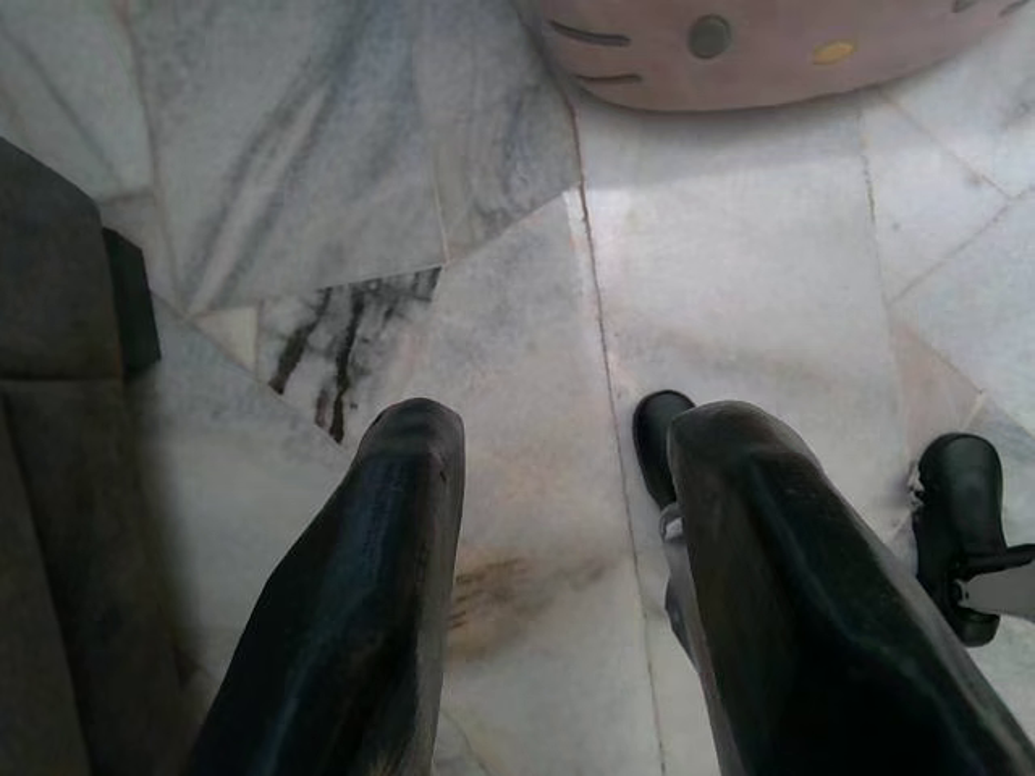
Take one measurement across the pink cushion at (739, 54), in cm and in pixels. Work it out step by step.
True size ≈ 32.7 cm
Opposite edges: (555, 54), (948, 54)
Apparent size = 948 − 555 = 393 px
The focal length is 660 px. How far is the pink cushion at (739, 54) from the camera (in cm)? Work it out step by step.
Distance from the camera = focal length × true size ÷ apparent size = 660 × 32.7 ÷ 393 = 54.9 cm
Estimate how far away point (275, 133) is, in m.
0.665
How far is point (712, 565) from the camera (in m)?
0.082
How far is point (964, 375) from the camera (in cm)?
61.4
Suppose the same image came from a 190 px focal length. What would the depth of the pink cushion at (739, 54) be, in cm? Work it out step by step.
Distance from the camera = focal length × true size ÷ apparent size = 190 × 32.7 ÷ 393 = 15.8 cm
